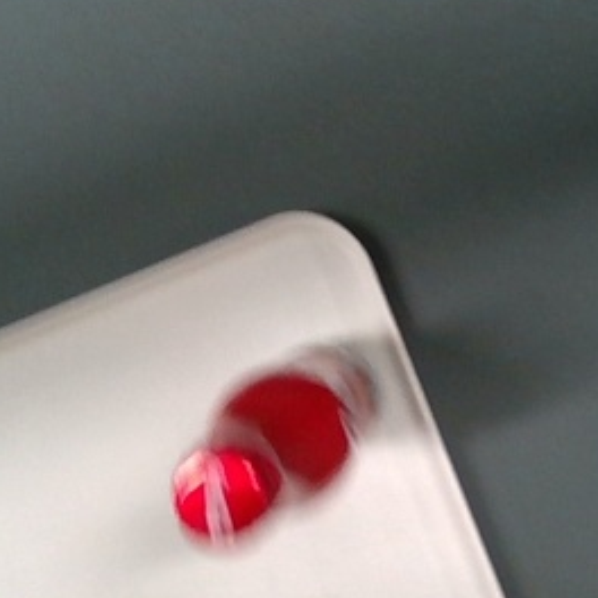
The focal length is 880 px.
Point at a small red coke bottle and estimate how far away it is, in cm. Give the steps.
Pixel: (277, 442)
Endpoints: (238, 388), (303, 497)
Apparent span = sqrt((303 - 238)**2 + (497 - 388)**2) = 127 px
Real span ~ 4.6 cm
Distance from the camera = focal length * real span / apparent span = 880 * 4.6 / 127 = 31.9 cm
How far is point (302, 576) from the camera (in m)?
0.419
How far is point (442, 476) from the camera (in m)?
0.409
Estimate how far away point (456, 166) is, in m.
0.405
